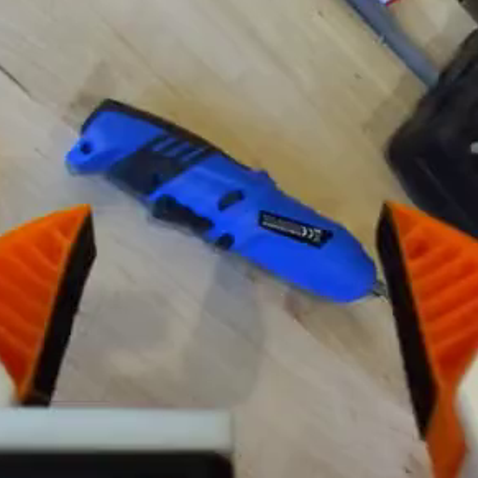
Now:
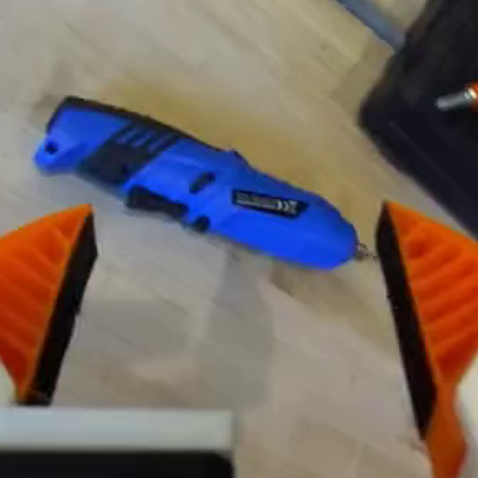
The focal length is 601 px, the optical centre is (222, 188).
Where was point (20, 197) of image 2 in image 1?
[46, 194]
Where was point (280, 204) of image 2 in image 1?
[305, 231]
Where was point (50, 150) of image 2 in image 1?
[84, 150]
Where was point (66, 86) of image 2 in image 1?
[104, 88]
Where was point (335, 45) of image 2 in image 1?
[371, 77]
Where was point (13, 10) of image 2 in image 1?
[61, 7]
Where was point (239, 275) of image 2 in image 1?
[253, 297]
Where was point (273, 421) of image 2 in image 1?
[271, 448]
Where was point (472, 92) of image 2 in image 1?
out of view
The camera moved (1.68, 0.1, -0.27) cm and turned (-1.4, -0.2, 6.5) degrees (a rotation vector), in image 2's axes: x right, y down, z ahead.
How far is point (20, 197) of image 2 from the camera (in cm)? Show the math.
In image 1: (46, 194)
Lens distortion: small
With the camera's turn undone = (46, 194) rotated by (1.4, 0.2, -6.5) degrees = (49, 199)
Parallax in x = 49 − 20 = 29 px
Pixels from centre = 49 − 222 = -173 px
Depth = (focal length × move right − pixels from centre × move ahead) ÷ parallax = (601 × 1.68 − (-173) × (-0.27)) ÷ 29 = (1009.68 − 46.71) ÷ 29 = 962.97 ÷ 29 = 33.2 cm
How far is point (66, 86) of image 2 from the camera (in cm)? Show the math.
In image 1: (104, 88)
Lens distortion: small
With the camera's turn undone = (104, 88) rotated by (1.4, 0.2, -6.5) degrees = (94, 87)
Parallax in x = 94 − 66 = 28 px
Pixels from centre = 94 − 222 = -128 px
Depth = (focal length × move right − pixels from centre × move ahead) ÷ parallax = (601 × 1.68 − (-128) × (-0.27)) ÷ 28 = (1009.68 − 34.56) ÷ 28 = 975.12 ÷ 28 = 34.8 cm
